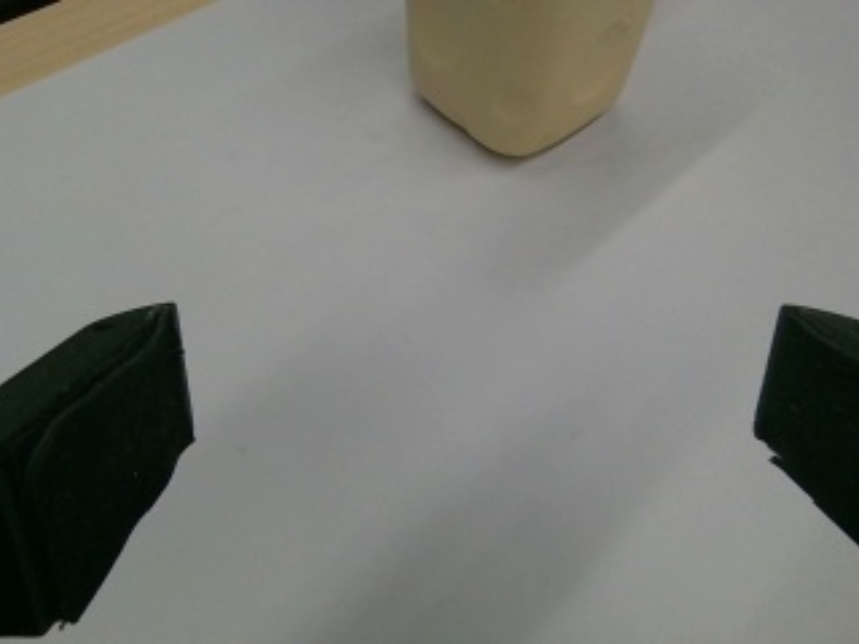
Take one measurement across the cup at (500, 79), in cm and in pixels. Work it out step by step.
Real span: about 9.4 cm
Opposite edges: (412, 79), (624, 79)
Span in the image = 624 - 412 = 212 px
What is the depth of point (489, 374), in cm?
20.8
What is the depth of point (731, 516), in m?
0.183
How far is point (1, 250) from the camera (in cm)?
23.3
